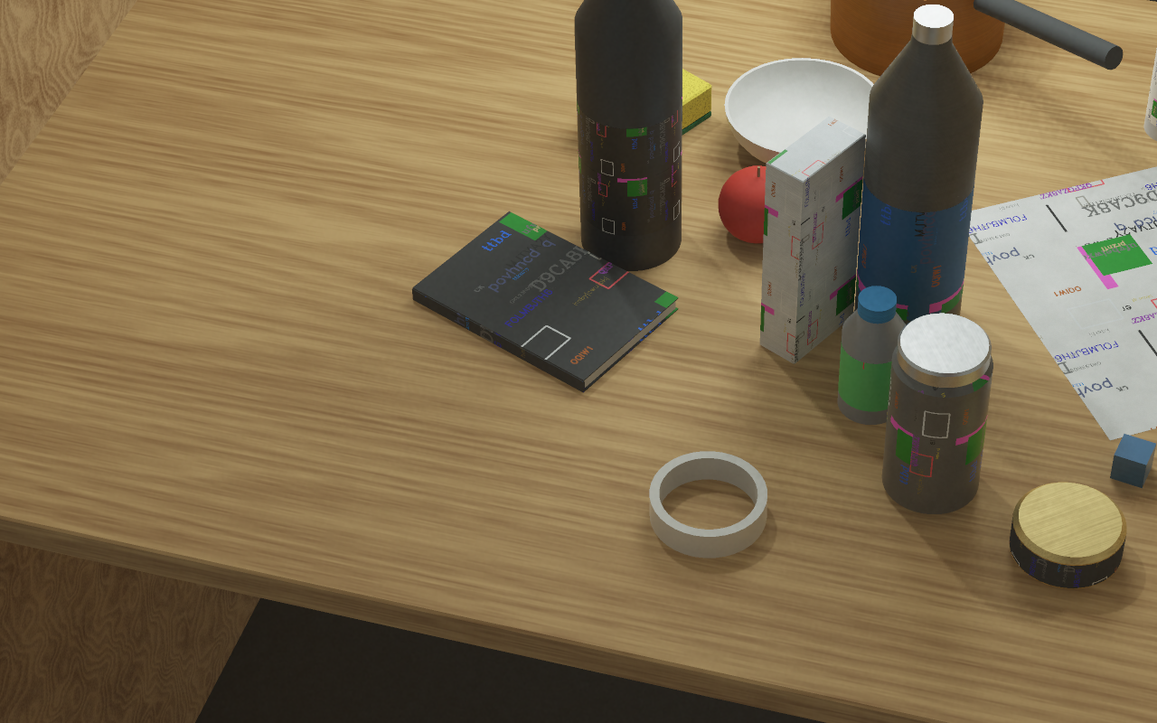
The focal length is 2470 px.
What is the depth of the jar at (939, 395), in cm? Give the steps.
True span ≈ 16.1 cm
Edge pixels: (929, 514), (946, 314)
Apparent span = √((946 - 929)² + (514 - 314)²) = 201 px
Depth = focal length · true span / apparent span = 2470 · 16.1 / 201 = 197.8 cm
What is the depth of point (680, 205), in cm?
212.1
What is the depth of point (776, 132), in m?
2.260
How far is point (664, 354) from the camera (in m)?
2.053
